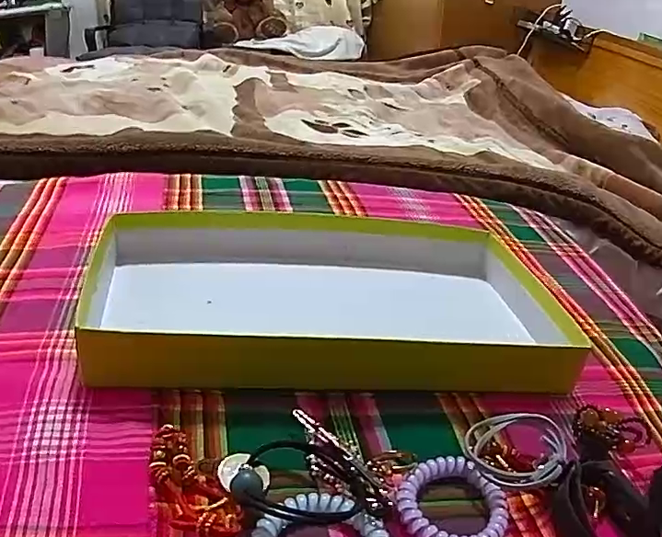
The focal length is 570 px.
need distance the spot at pixel column 87, row 166 to the spot at pixel column 440, row 2
Use centimeters. Format: JSON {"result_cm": 181.6}
Camera distance of the spot at pixel column 620, row 324? Use centimeters. Format: JSON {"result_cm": 41.2}
How far does the camera sit from the spot at pixel column 518, row 53? Use centimeters. Format: JSON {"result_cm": 204.9}
What's the straight distance from the spot at pixel column 147, row 87 over to the spot at pixel column 313, row 362? Use centimeters. Format: JSON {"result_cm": 109.0}
Compared with the spot at pixel column 87, row 166, is the spot at pixel column 440, row 2 closer to the camera? Format: JSON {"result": false}
